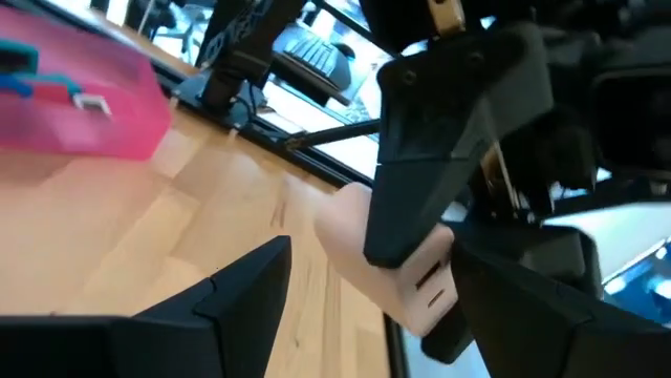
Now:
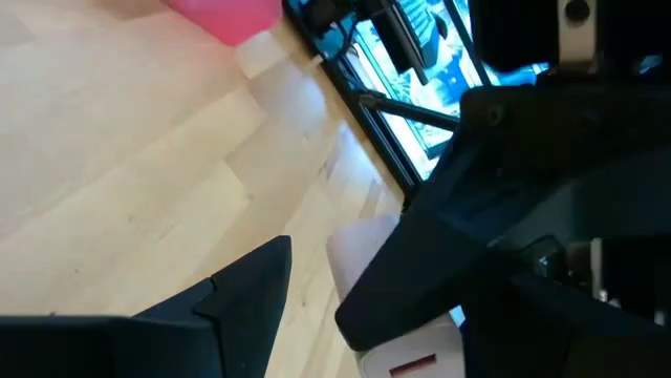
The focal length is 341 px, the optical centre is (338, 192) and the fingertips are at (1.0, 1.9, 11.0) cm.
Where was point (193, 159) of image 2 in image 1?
[140, 266]
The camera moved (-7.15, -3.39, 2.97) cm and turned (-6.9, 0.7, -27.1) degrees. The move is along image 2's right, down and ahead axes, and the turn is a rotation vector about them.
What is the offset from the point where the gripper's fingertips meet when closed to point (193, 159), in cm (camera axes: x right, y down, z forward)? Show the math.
Same point in image 1: (140, 266)
Lens distortion: small
Without the rotation = (140, 266) rotated by (6.9, -0.7, 27.1) degrees = (132, 127)
Shift in x = 132 - 193 = -61 px
Pixels from centre = 132 - 338 = -206 px
Depth = (focal length * move right - pixels from centre * move ahead) / shift = (341 * (-7.15) - (-206) * 2.97) / (-61) = (-2438.15 - (-611.82)) / (-61) = -1826.33 / (-61) = 29.9 cm
Right of the camera ≈ -12.9 cm
Down from the camera ≈ -3.0 cm
Offset = (right, down, depth) - fingertips = (-12.9, -3.0, 29.9) - (1.0, 1.9, 11.0) = (-13.9, -4.9, 18.9) cm
Would closing now pinch that exact spot? no
